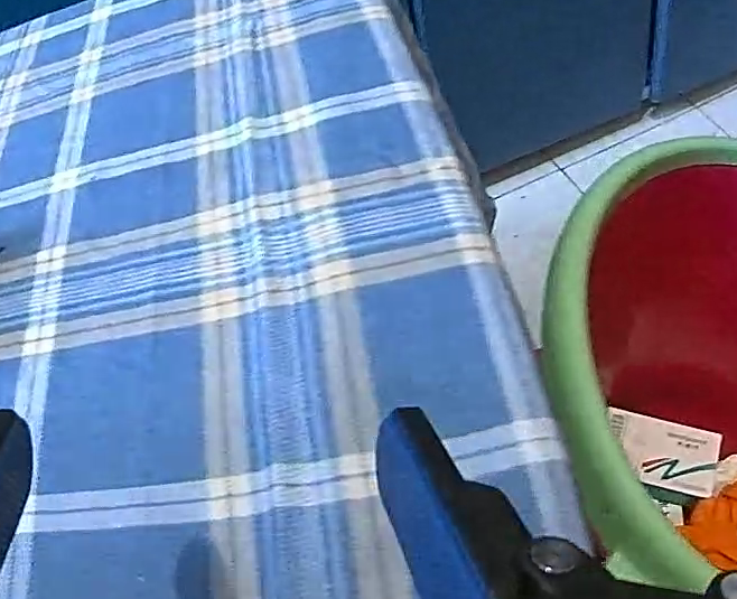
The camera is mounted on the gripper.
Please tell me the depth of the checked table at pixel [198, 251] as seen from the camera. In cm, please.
23.4 centimeters

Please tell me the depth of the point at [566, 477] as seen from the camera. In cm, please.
17.2 centimeters

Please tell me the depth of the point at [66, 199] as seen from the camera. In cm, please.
26.3 centimeters

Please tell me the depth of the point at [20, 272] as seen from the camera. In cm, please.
24.2 centimeters

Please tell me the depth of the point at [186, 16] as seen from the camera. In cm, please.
33.9 centimeters

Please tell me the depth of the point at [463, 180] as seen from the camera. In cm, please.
23.8 centimeters

